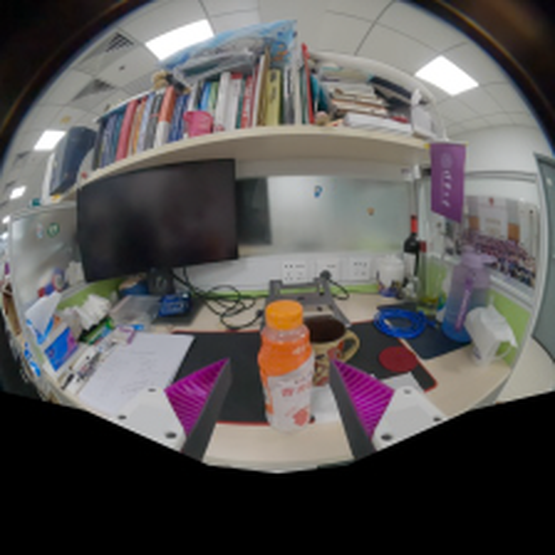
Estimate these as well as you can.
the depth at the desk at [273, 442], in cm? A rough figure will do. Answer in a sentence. The desk at [273, 442] appears at a camera distance of 23 centimeters.
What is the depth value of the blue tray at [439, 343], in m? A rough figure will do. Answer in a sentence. Looking through the camera, the blue tray at [439, 343] is about 0.39 meters away.
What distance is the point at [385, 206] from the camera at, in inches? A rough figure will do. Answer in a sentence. The distance from the camera to the point at [385, 206] is 27 inches.
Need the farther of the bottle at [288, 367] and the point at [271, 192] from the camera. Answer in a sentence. Comparing how far the bottle at [288, 367] and the point at [271, 192] are from the camera, the farther is the point at [271, 192].
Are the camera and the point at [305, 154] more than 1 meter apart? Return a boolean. False
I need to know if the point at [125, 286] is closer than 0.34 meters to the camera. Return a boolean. False
